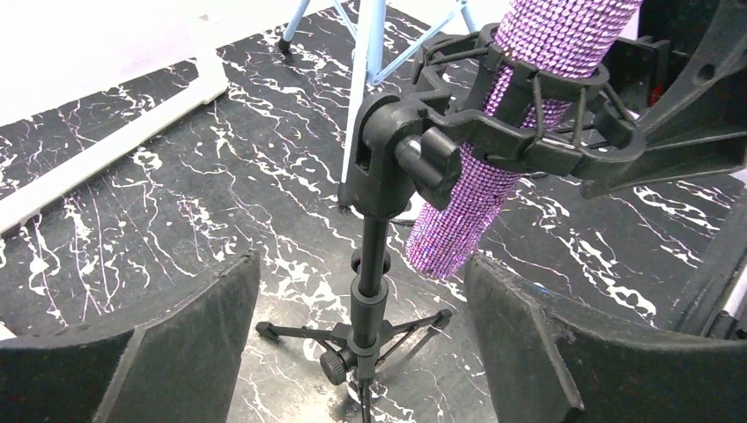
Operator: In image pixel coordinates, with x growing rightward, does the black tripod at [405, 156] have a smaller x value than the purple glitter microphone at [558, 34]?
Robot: yes
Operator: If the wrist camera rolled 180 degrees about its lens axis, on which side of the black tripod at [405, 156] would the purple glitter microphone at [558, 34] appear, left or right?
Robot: left
